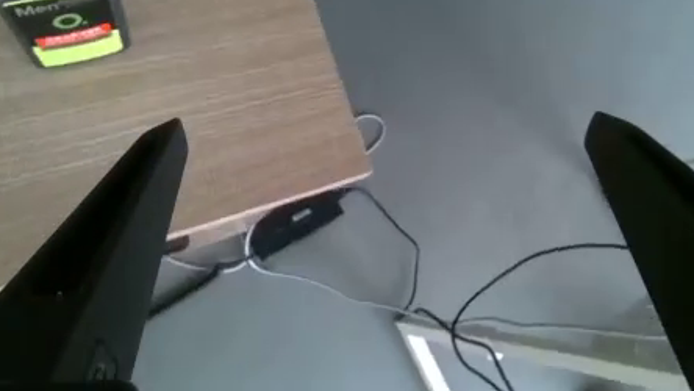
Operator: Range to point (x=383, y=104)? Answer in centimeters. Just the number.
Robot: 124.9
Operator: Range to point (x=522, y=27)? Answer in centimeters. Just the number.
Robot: 142.0
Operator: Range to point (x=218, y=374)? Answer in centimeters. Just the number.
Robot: 105.1
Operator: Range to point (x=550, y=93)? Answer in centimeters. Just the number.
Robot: 142.2
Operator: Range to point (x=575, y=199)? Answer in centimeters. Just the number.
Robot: 139.9
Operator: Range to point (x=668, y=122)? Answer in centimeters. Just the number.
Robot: 155.6
